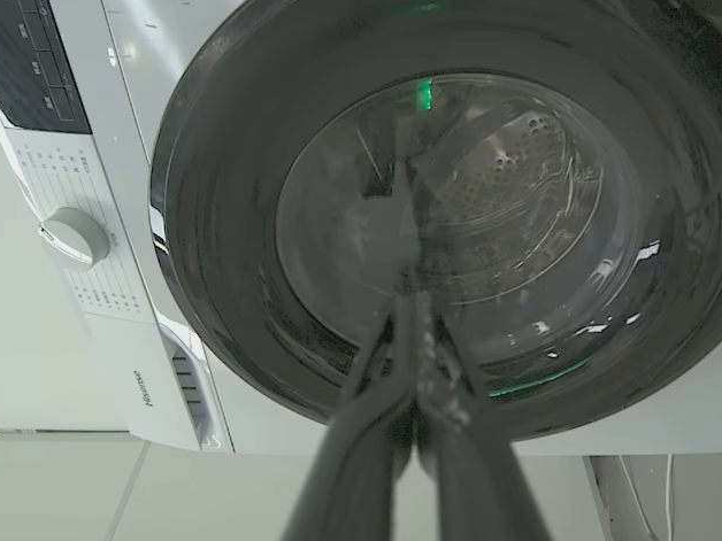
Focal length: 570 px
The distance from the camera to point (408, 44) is 35.7 cm.
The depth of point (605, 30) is 34.0 cm.
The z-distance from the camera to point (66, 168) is 50.8 cm.
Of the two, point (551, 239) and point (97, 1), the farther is point (551, 239).
